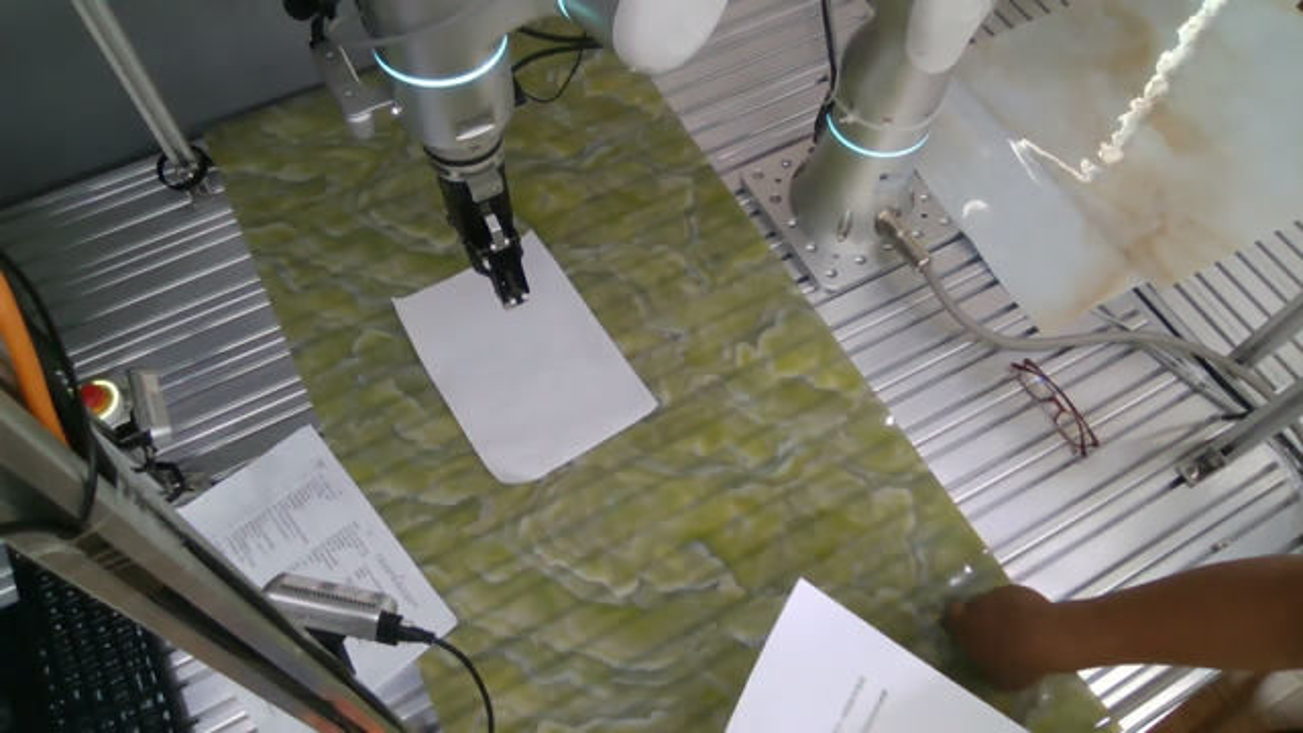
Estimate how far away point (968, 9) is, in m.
0.914
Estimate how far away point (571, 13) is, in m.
0.666
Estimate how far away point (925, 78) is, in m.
0.988
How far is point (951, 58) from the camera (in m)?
0.981
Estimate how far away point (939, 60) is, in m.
0.969
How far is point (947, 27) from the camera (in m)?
0.918
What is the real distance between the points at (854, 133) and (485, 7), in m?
0.551
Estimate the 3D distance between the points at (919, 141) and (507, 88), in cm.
55.0
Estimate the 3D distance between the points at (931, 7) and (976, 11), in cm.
6.9
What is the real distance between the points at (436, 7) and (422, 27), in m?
0.020
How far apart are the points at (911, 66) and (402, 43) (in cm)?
55.0
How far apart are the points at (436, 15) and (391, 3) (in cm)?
3.0
